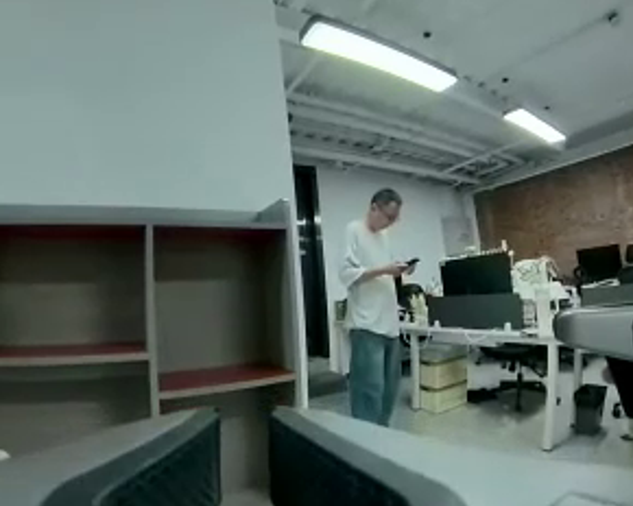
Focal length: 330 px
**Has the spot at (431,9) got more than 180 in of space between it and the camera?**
no

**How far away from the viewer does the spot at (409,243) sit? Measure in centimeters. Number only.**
483.9

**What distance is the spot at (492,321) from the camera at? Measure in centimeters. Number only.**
230.7

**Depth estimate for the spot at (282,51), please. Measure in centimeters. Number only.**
218.6

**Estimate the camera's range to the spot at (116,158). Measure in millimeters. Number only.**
551

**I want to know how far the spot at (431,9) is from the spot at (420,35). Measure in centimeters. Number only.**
26.9

